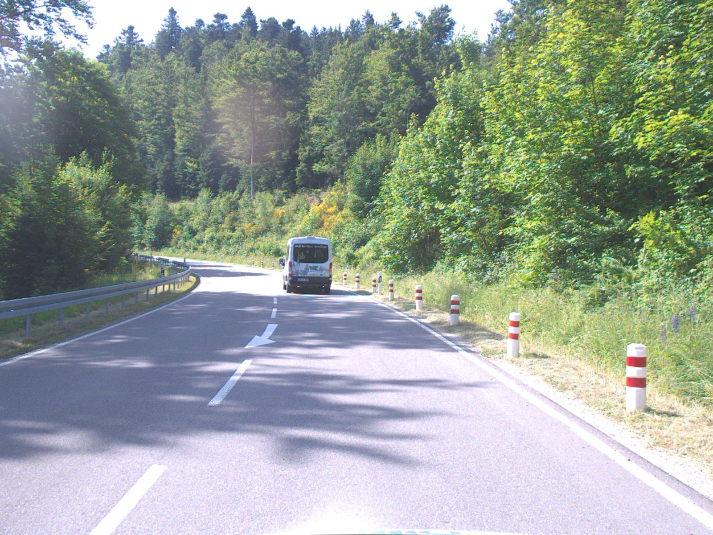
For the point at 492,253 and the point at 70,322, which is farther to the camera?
the point at 492,253

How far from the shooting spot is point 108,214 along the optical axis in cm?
4562

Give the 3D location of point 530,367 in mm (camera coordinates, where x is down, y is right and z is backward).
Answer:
(1439, 2637, -10861)

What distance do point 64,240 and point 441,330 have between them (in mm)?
23253

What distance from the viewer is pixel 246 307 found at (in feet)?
77.6

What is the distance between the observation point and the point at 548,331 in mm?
15209

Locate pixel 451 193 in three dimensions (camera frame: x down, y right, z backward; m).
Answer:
(-3.13, 4.21, -31.79)

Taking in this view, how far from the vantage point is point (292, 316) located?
20.1 metres

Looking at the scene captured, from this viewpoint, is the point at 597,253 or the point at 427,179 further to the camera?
the point at 427,179

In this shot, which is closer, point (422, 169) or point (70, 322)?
point (70, 322)

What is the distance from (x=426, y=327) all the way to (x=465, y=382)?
7.72 metres

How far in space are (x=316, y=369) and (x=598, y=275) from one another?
8057mm

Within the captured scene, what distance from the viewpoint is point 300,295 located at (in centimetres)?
3094

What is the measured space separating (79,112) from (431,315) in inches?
1997

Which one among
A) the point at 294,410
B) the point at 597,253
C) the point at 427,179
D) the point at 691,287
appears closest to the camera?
the point at 294,410

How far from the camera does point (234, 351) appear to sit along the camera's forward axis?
488 inches

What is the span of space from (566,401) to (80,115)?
62625 mm

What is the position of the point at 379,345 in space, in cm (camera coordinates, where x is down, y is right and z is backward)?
(140, 44, -1358)

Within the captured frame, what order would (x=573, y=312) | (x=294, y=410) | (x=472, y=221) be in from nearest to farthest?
1. (x=294, y=410)
2. (x=573, y=312)
3. (x=472, y=221)

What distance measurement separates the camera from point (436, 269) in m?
33.2

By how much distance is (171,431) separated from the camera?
6.58 m

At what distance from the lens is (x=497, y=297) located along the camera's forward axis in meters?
20.8

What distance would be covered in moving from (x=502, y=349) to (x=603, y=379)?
11.7ft
